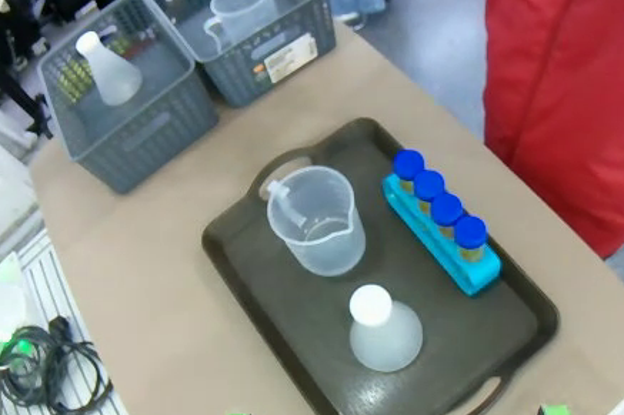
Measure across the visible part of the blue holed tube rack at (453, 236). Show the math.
True span ≈ 17.0 cm
Edges: (393, 164), (493, 280)
Span in pixels = √((493 − 393)² + (280 − 164)²) = 153 px
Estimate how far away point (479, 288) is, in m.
0.584
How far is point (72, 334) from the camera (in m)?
0.801
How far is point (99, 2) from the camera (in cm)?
157.9
